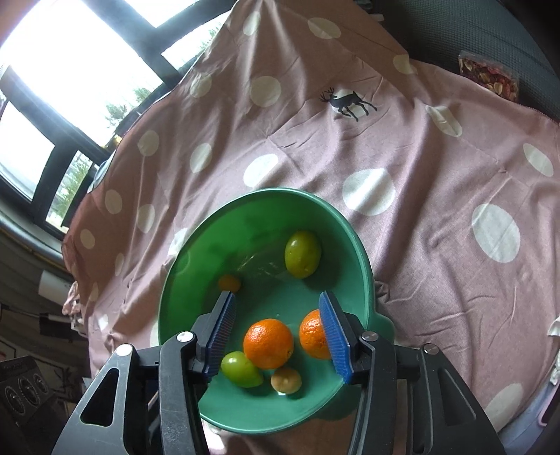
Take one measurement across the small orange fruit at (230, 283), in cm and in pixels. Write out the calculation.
Actual size ~ 2.9 cm
Edges: (218, 281), (241, 285)
Size in the image = sqrt((241 - 218)**2 + (285 - 281)**2) = 23 px
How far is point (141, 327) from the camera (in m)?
0.334
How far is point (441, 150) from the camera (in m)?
0.205
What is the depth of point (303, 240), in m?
0.202
